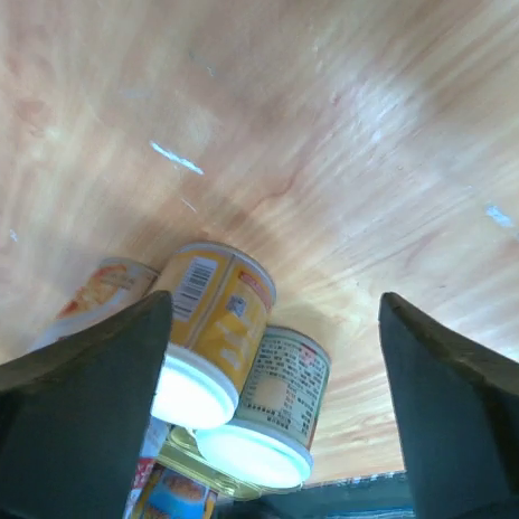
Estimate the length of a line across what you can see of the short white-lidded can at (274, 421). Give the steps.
Physical span ≈ 9.2 cm
Endpoints: (237, 478), (323, 349)
Span in the image = √((323 − 237)² + (478 − 349)²) = 155 px
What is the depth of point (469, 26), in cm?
13.4
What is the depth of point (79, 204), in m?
0.242
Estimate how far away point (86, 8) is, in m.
0.163
